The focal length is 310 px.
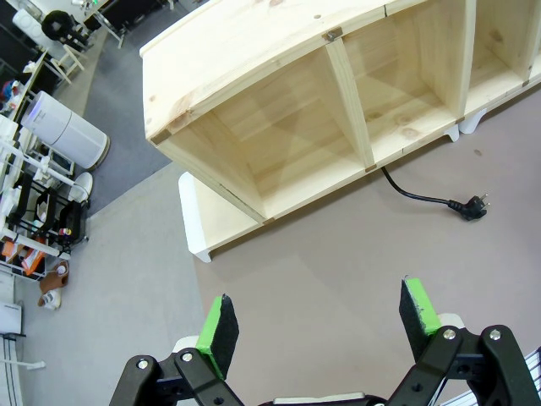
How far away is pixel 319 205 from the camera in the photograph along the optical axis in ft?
1.815

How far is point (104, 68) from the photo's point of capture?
3.377 metres

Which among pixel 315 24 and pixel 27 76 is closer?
pixel 315 24

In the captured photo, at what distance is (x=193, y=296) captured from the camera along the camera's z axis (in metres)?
1.566

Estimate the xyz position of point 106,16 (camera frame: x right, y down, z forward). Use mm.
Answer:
(-2325, -2702, 3283)

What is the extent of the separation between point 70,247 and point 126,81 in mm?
1823

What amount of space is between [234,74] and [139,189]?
6.657ft

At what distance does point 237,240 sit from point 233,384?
0.910ft

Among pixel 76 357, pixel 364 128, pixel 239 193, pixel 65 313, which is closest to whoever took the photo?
pixel 364 128

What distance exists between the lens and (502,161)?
43.5 centimetres

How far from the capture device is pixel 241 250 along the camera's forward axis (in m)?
0.585

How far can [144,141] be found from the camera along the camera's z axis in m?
2.255

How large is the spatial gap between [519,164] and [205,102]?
1.742 feet

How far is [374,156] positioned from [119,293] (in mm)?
1875

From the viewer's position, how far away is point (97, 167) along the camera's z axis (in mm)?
2450

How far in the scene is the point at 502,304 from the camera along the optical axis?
0.362 metres

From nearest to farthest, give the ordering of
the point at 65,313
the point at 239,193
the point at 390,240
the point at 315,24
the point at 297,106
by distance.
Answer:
the point at 315,24 < the point at 239,193 < the point at 390,240 < the point at 297,106 < the point at 65,313

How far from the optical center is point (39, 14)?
342.3 centimetres

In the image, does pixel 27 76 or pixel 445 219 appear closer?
pixel 445 219

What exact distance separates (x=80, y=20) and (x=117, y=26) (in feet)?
4.728

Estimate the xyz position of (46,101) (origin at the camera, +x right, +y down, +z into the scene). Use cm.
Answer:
(-177.7, -83.9, 186.9)

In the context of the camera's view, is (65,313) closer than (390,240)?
No

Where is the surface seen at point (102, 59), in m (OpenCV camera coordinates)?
(-2.404, -2.119, 3.571)
